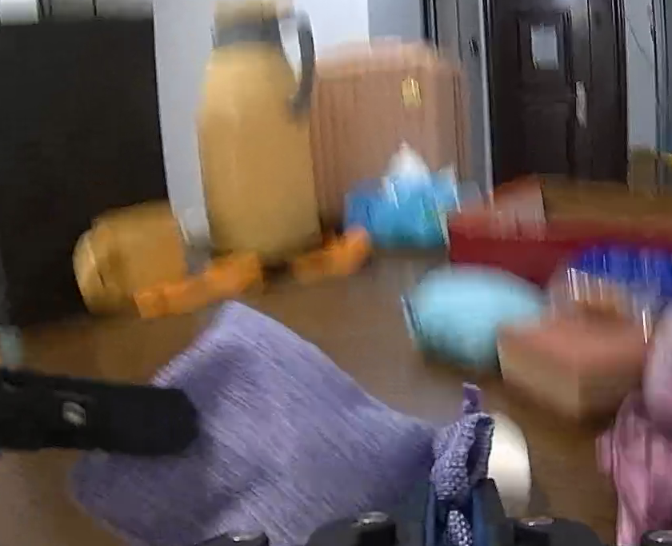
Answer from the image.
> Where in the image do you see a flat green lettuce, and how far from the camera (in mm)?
I don't see the flat green lettuce anywhere in the frame.
